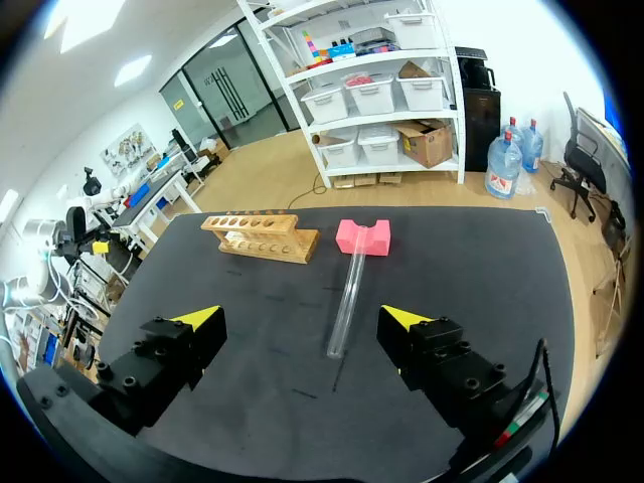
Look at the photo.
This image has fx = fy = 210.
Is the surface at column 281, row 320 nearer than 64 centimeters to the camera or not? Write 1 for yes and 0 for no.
1
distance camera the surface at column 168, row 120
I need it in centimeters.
Estimated at 369.9 centimeters.
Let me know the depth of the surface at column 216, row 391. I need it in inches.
Somewhere near 9.8 inches.
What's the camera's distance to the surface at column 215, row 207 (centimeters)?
Roughly 248.1 centimeters.
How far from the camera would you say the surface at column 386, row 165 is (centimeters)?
About 146.6 centimeters.
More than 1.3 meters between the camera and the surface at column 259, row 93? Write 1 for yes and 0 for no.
1
